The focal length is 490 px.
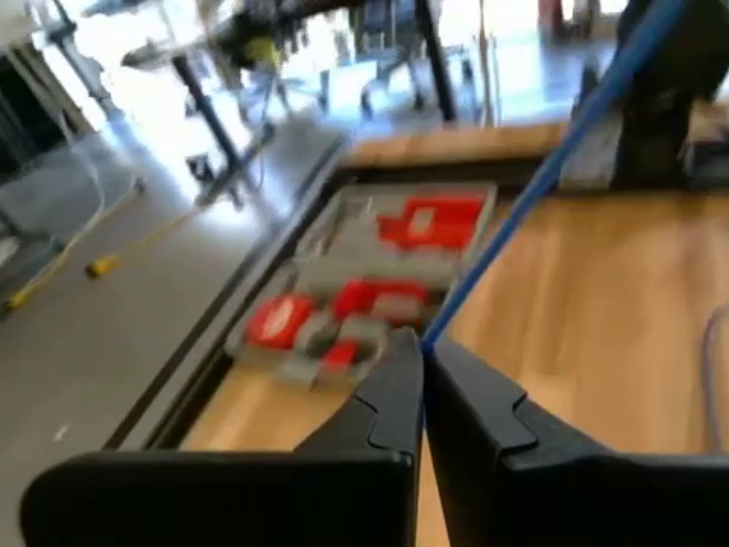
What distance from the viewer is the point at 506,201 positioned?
0.484 metres

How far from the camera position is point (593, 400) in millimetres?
322

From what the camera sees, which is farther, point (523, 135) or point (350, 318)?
point (523, 135)

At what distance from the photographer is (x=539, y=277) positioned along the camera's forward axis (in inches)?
16.17

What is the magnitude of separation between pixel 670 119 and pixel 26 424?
2.131m

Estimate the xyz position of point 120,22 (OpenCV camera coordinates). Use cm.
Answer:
(-113.7, -117.4, 229.5)

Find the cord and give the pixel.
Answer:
[435, 328]

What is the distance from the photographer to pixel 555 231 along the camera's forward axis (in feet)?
1.449

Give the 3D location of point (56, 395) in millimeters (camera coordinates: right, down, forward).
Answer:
(-1157, 460, 1842)

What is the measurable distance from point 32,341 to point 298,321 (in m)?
2.253

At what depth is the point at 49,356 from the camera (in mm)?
2052

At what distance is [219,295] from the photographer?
196.3cm

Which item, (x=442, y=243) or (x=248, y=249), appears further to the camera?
(x=248, y=249)

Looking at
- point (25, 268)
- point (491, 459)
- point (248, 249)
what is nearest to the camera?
point (491, 459)

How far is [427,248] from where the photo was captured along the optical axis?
45.4cm

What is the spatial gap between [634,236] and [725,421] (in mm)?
170

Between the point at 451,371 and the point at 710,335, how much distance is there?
0.327 m

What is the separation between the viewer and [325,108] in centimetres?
299.6
